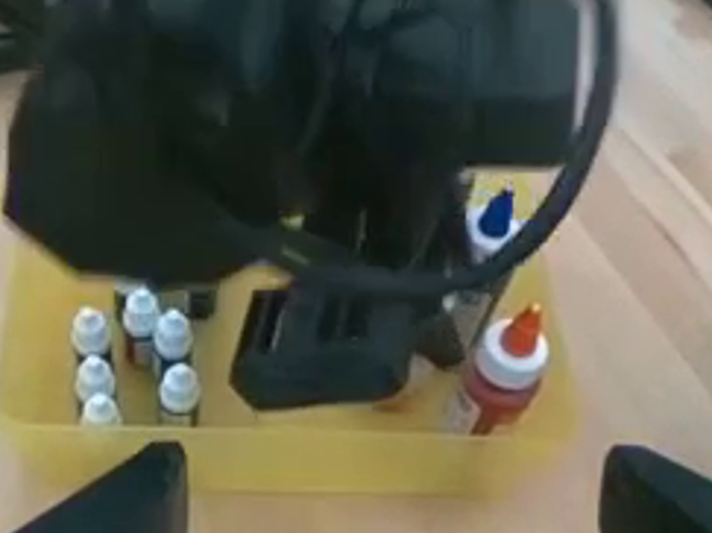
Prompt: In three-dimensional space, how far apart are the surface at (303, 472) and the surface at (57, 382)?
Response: 13 centimeters.

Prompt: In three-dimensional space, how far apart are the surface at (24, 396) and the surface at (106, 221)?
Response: 24 centimeters.

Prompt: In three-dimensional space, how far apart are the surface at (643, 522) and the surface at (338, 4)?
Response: 19 centimeters.

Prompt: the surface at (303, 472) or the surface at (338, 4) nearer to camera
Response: The surface at (338, 4).

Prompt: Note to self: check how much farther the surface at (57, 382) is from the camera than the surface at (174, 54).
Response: 26 centimeters.

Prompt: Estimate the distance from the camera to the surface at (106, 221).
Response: 21 centimeters.

